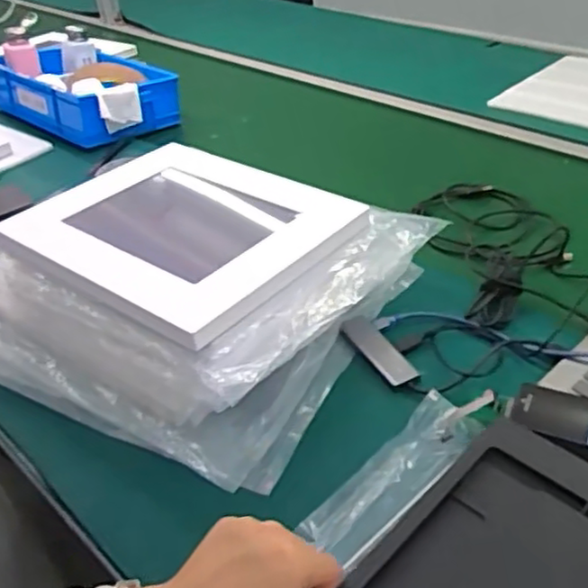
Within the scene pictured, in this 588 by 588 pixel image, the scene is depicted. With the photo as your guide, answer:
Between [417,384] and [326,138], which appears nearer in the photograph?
[417,384]

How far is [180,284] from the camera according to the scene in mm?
607

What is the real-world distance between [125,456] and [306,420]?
161 mm

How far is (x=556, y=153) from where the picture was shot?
1019mm

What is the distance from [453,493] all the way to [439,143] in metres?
0.75

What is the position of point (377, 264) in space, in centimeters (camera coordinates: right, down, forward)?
(8.2, -2.9, 66.4)

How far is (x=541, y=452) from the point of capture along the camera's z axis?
48.0 cm

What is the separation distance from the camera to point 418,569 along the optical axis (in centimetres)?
43.0

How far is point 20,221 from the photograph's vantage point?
29.02 inches

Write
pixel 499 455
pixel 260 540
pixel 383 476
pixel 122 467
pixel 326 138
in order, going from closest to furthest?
pixel 260 540
pixel 499 455
pixel 383 476
pixel 122 467
pixel 326 138

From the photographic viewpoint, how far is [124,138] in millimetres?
1189

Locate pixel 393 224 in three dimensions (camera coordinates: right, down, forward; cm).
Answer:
(10.6, -7.4, 72.0)

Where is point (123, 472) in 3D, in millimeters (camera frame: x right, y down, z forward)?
(-148, 155, 602)

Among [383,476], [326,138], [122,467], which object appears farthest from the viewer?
[326,138]

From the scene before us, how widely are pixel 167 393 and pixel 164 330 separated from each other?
7.0 centimetres

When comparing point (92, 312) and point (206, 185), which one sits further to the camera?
point (206, 185)

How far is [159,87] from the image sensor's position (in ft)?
3.93

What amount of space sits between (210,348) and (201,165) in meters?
0.32

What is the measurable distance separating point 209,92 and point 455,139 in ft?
1.94

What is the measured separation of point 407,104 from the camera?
1.22 meters

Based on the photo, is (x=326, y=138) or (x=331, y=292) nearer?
(x=331, y=292)

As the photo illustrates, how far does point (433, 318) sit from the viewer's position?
68.5 cm

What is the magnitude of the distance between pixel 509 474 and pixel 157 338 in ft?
0.98
